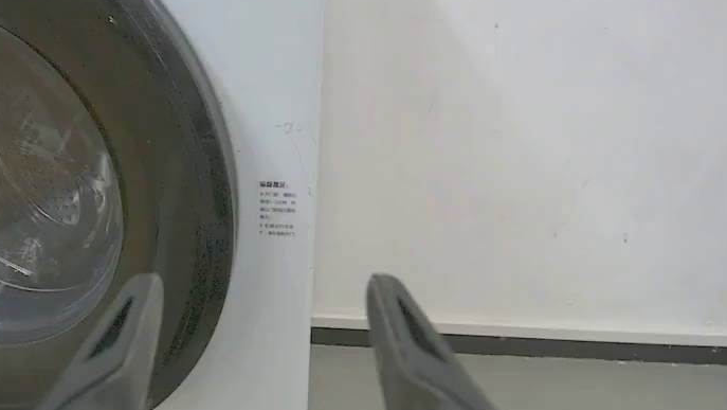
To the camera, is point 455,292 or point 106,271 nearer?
point 106,271

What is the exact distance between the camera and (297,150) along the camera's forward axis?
399 mm

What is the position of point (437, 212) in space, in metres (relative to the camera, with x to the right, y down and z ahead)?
(0.126, 0.015, 0.971)

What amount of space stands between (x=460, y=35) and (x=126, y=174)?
64.4 cm

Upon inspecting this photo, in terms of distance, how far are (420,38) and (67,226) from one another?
2.041 ft

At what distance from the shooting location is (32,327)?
1.467ft

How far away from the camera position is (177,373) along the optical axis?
1.320 feet

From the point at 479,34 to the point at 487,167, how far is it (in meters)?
0.214

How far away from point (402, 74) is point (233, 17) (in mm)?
548

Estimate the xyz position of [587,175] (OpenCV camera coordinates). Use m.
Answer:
(0.368, -0.046, 0.970)

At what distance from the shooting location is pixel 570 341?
1.069 m

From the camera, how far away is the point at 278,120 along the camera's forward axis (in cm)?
39.1

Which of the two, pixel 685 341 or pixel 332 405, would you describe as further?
pixel 685 341

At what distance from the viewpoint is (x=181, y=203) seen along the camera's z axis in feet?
1.202

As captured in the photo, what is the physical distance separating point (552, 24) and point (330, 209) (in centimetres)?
44.2

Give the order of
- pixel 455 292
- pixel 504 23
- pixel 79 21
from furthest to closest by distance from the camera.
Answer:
pixel 455 292, pixel 504 23, pixel 79 21

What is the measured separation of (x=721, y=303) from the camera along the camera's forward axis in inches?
42.31

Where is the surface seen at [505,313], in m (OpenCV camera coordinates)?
(0.264, 0.207, 1.045)

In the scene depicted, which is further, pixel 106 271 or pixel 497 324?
pixel 497 324

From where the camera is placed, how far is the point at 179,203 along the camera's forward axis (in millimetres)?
367

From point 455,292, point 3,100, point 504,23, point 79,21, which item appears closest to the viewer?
point 79,21

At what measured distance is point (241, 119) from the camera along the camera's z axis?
0.390m

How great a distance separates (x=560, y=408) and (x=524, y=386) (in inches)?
2.76
